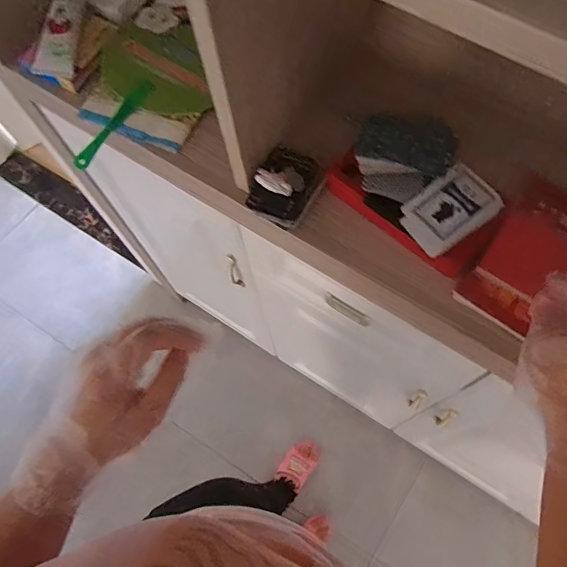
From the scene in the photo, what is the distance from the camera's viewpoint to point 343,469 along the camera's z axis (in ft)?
4.333

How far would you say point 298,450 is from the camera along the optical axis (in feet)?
4.079

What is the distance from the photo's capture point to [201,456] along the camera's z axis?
1.409 m

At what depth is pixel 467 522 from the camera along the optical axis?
106.7 centimetres

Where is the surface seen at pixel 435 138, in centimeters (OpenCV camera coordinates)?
(17.0, -16.0, 48.4)

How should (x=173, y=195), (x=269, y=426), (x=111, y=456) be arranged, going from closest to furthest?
(x=111, y=456) < (x=173, y=195) < (x=269, y=426)

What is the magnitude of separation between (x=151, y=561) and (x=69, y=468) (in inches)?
4.64

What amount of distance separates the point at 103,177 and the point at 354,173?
2.439ft

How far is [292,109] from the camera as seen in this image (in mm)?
537

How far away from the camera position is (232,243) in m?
1.219

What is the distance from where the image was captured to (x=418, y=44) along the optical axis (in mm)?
512

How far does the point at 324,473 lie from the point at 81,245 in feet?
3.819

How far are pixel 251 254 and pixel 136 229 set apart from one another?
304 millimetres

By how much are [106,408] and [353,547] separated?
1.174 m

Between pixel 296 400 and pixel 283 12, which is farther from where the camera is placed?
pixel 296 400

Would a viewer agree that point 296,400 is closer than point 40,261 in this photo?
Yes

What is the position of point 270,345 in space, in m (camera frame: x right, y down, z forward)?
(-0.031, 0.182, 1.275)

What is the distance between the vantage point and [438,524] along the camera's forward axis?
44.01 inches

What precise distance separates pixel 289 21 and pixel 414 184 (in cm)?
20.8

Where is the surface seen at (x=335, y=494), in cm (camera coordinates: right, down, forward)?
(16.3, 64.9, 129.5)

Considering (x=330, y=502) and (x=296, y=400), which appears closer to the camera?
(x=330, y=502)

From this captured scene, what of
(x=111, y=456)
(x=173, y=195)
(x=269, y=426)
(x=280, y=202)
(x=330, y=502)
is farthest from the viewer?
(x=269, y=426)

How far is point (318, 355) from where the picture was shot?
1.197 m
